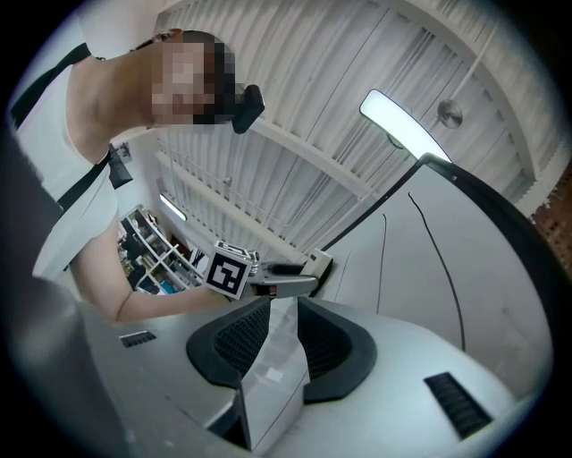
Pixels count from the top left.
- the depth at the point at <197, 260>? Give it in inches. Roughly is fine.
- Approx. 190 inches.
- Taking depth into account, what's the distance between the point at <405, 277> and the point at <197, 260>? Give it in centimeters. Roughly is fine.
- Approx. 612 centimeters.
